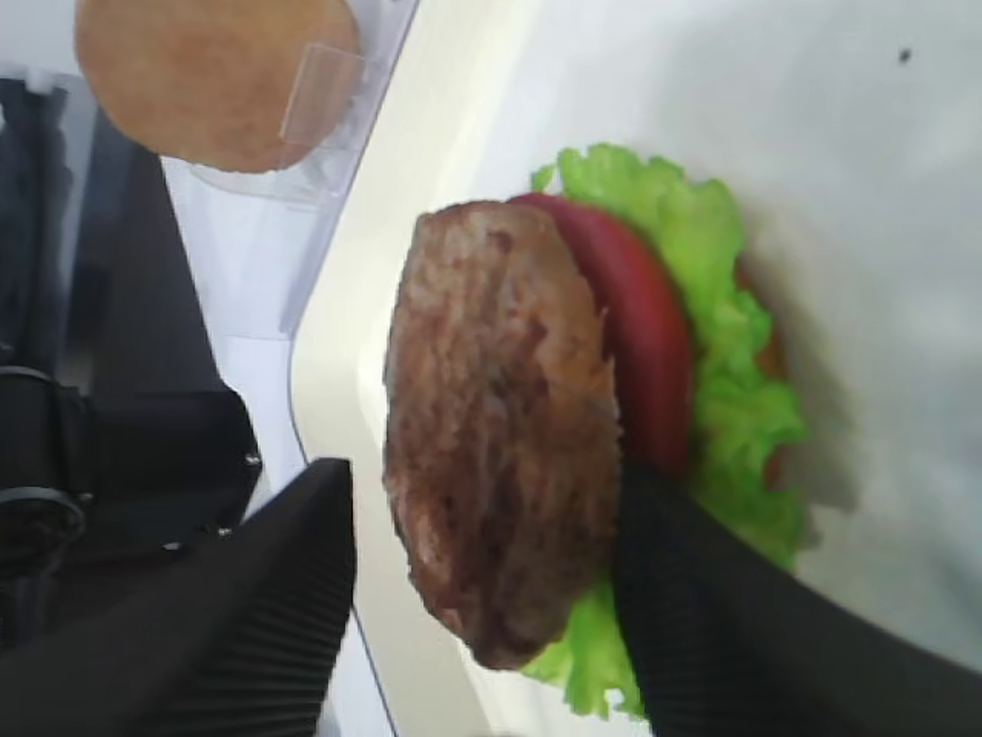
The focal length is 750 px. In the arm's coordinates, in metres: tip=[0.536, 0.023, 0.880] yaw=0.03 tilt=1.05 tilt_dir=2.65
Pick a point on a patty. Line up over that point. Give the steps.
Patty: pixel (499, 508)
Spot straight below the gripper: (511, 497)
Gap right in the image ≈ -0.004 m
Gap up in the image ≈ -0.002 m
Image right, in the arm's axes = (cos(yaw), sin(yaw)) = (cos(0.03), sin(0.03)) = (1.000, 0.030)
Image up, in the arm's axes = (-sin(yaw), cos(yaw)) = (-0.030, 1.000)
Move = gap right × image right + gap up × image up = -0.004 × (1.000, 0.030) + (-0.002) × (-0.030, 1.000) = (-0.004, -0.002) m
Goal = tip + move = (0.536, 0.023) + (-0.004, -0.002) = (0.532, 0.021) m
Length of the move = √((-0.004)² + (-0.002)²) = 0.004 m
Lined up before the move (within 0.02 m)? 0.004 < 0.02, so yes
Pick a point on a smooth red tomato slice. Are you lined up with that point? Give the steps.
Smooth red tomato slice: pixel (645, 346)
Spot straight below the gripper: (511, 497)
Gap right in the image ≈ 0.009 m
Gap up in the image ≈ 0.026 m
Image right, in the arm's axes = (cos(yaw), sin(yaw)) = (cos(0.03), sin(0.03)) = (1.000, 0.030)
Image up, in the arm's axes = (-sin(yaw), cos(yaw)) = (-0.030, 1.000)
Move = gap right × image right + gap up × image up = 0.009 × (1.000, 0.030) + 0.026 × (-0.030, 1.000) = (0.008, 0.026) m
Goal = tip + move = (0.536, 0.023) + (0.008, 0.026) = (0.544, 0.049) m
Length of the move = √(0.008² + 0.026²) = 0.027 m
Lined up (within 0.02 m)? 0.027 ≥ 0.02, so no
